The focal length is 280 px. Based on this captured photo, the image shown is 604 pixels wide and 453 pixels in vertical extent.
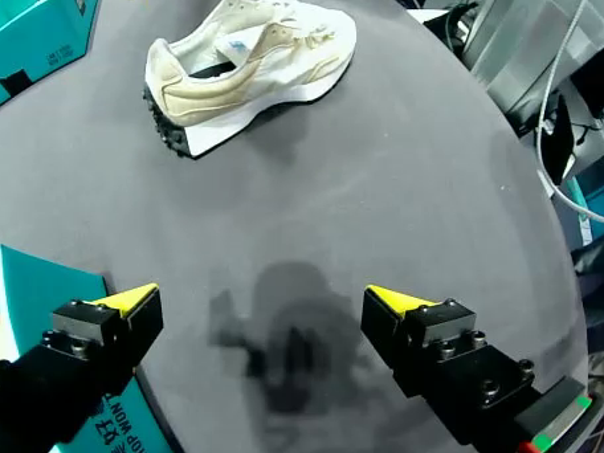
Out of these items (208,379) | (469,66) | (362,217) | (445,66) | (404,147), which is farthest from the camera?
(469,66)

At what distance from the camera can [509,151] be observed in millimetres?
341

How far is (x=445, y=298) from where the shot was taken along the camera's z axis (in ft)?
0.874

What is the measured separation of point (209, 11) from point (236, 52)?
0.803 ft

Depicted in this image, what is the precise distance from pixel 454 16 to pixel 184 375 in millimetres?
1173

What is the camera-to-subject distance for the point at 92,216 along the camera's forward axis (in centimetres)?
24.2

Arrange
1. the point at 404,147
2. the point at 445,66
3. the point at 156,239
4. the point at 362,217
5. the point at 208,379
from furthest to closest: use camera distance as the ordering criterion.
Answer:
the point at 445,66, the point at 404,147, the point at 362,217, the point at 156,239, the point at 208,379

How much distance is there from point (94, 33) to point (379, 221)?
1.896 ft

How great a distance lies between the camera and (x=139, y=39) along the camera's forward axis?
320 millimetres

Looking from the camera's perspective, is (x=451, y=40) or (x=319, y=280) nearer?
(x=319, y=280)

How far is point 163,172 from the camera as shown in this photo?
26.6 centimetres

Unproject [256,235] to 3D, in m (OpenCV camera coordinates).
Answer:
(-0.043, 0.008, 0.262)

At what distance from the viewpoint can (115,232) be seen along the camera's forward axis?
0.796 ft

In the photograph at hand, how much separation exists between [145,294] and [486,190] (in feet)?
1.254

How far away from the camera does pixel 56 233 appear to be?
0.753 feet

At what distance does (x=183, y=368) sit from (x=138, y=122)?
0.279 m

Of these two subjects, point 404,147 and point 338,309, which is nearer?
point 338,309

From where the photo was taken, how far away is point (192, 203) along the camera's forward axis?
262mm

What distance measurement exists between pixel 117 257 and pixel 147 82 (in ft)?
0.571

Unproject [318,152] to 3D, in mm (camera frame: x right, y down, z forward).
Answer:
(18, -78, 293)

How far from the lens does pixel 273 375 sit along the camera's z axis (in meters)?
0.228

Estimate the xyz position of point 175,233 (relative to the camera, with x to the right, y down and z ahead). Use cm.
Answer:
(-12.1, 0.9, 25.2)
